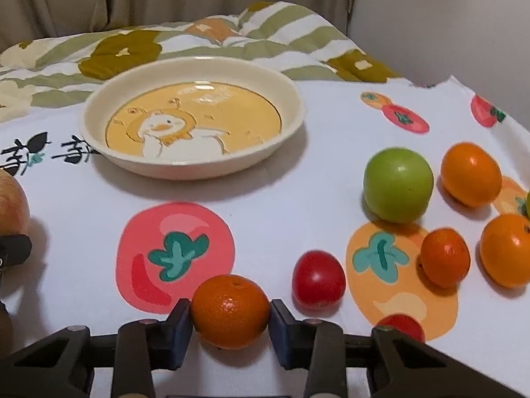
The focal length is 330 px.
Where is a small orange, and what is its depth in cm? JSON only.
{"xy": [230, 311], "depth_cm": 12.7}
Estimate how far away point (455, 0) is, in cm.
60.4
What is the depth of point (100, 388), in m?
0.14
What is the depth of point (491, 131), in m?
0.31
